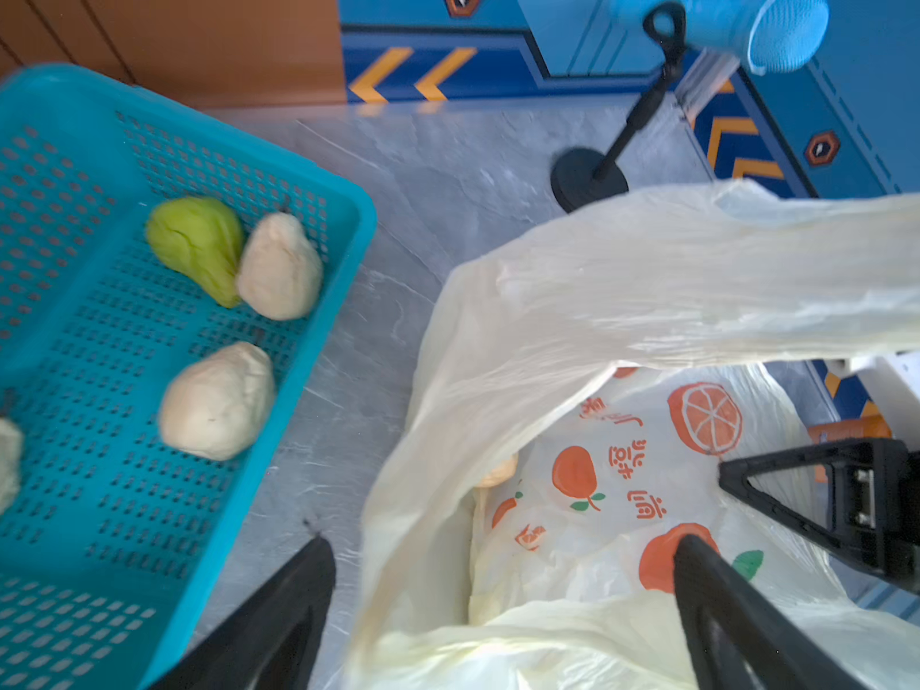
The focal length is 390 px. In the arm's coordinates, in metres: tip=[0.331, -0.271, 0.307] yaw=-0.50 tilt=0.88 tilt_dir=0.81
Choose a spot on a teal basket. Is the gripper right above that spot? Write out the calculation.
Teal basket: pixel (95, 566)
Going straight down, the gripper lands at: (411, 515)
Gap right in the picture ≈ -0.225 m
Gap up in the picture ≈ -0.031 m
Picture right, in the arm's axes = (cos(yaw), sin(yaw)) = (cos(-0.50), sin(-0.50)) = (0.878, -0.479)
Picture up, in the arm's axes = (-sin(yaw), cos(yaw)) = (0.479, 0.878)
Move = gap right × picture right + gap up × picture up = -0.225 × (0.878, -0.479) + (-0.031) × (0.479, 0.878) = (-0.212, 0.081) m
New position = tip + move = (0.331, -0.271) + (-0.212, 0.081) = (0.119, -0.190) m
Length of the move = √((-0.212)² + 0.081²) = 0.227 m
Lined up (within 0.02 m)? 0.227 ≥ 0.02, so no
